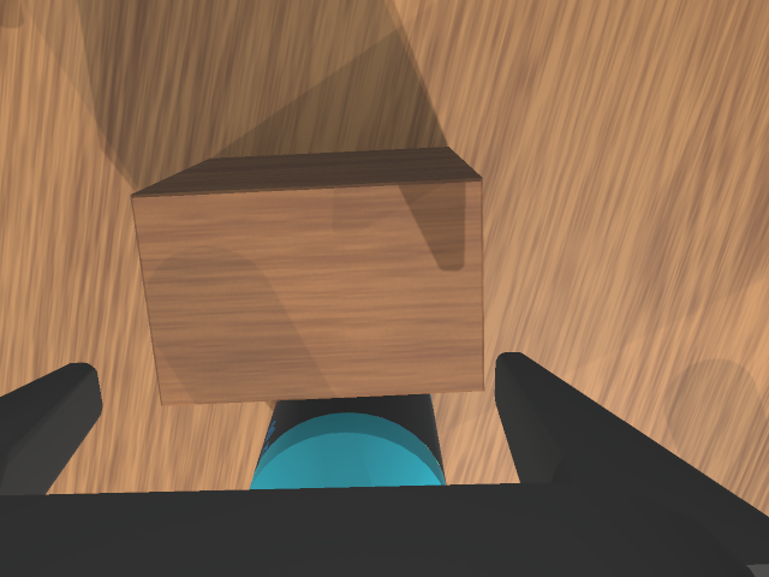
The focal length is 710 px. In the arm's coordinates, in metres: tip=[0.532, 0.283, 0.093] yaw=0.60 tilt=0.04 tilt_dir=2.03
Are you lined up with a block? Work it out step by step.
Block: at (315, 277)
Spot straight below the gripper: (309, 337)
Offset right in the picture: about 0.002 m
Offset up in the picture: about 0.014 m
Picture right, in the arm's axes = (cos(yaw), sin(yaw)) = (cos(0.60), sin(0.60)) = (0.825, 0.565)
Picture up, in the arm's axes = (-sin(yaw), cos(yaw)) = (-0.565, 0.825)
Move = offset right * picture right + offset up * picture up = 0.002 * (0.825, 0.565) + 0.014 * (-0.565, 0.825) = (-0.006, 0.013) m
New position = tip + move = (0.532, 0.283) + (-0.006, 0.013) = (0.526, 0.296) m
Length of the move = sqrt((-0.006)^2 + 0.013^2) = 0.014 m
Lined up (within 0.02 m)? 0.014 < 0.02, so yes
